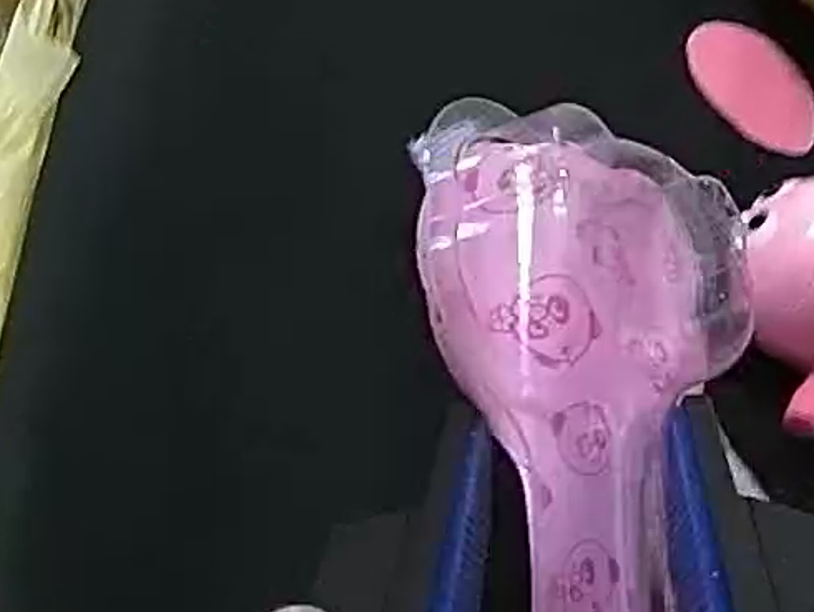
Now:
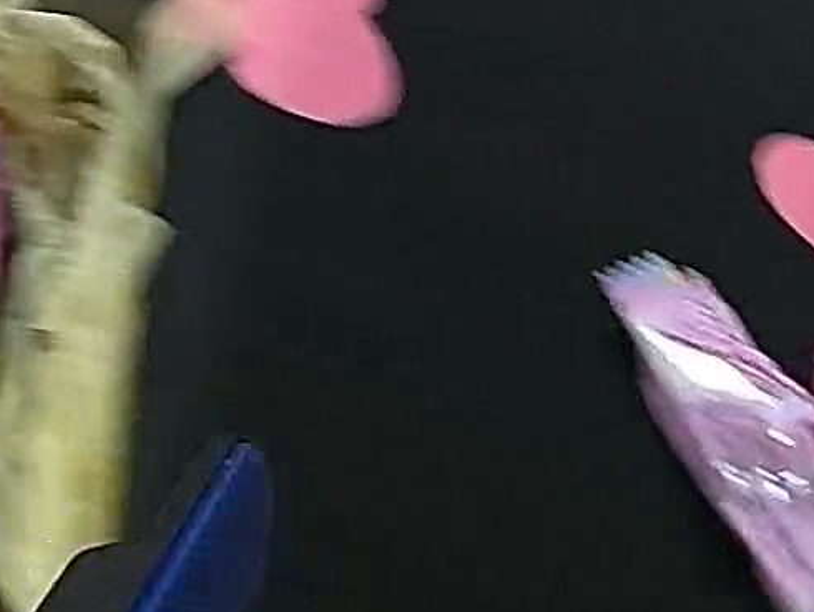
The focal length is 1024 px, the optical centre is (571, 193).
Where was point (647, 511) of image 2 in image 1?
hidden
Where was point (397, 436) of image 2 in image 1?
[289, 269]
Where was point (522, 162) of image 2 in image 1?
[444, 22]
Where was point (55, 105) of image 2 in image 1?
out of view
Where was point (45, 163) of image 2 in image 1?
out of view
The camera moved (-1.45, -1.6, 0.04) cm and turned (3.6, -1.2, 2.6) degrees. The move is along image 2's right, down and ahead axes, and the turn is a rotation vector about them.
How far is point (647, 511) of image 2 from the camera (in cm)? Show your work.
Match in image 1: hidden, so can't triangulate
Depth by eye ~ 18.2 cm
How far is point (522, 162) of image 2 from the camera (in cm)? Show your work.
Match in image 1: (444, 22)
Lens distortion: small
With the camera's turn undone = (444, 22) rotated by (-3.6, 1.2, -2.6) degrees = (461, 93)
Shift in y = 93 - 162 = -69 px
Pixels from centre = 93 - 193 = -100 px
Depth = (focal length * move down - pixels from centre * move ahead) / shift = (1024 * (-1.6) - (-100) * 0.04) / (-69) = (-1638.4 - (-4)) / (-69) = -1634.4 / (-69) = 23.7 cm
